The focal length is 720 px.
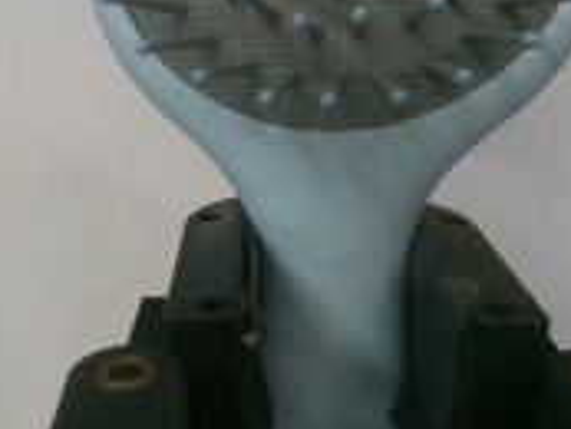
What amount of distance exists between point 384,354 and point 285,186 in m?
0.025

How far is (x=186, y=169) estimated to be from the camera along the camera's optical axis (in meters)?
0.248

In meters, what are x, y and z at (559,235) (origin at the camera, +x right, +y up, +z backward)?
(0.085, -0.007, -0.226)

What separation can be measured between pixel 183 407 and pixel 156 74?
0.042 metres

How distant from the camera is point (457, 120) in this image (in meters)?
0.086

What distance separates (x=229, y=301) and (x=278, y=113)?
24 mm

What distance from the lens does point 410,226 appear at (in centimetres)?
9.1

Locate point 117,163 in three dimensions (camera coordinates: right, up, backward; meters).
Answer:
(-0.060, 0.018, -0.251)

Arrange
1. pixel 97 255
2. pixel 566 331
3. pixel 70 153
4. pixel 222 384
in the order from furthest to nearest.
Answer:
pixel 70 153 > pixel 97 255 > pixel 566 331 > pixel 222 384

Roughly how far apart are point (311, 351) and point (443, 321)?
0.019m

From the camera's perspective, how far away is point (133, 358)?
0.238 feet

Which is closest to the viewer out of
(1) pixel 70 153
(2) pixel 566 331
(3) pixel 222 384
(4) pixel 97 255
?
(3) pixel 222 384

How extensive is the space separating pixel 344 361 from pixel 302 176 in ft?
0.079

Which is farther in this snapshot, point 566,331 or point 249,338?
point 566,331

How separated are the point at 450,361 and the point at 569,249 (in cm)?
16.2

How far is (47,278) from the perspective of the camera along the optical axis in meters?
0.231

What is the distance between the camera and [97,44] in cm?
28.0

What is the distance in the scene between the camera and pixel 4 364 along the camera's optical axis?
0.218 meters

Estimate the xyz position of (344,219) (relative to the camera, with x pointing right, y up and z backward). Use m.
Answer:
(0.007, -0.001, -0.087)

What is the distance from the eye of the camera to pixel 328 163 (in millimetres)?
86

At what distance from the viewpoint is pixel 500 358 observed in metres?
0.075

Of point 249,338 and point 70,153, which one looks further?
point 70,153
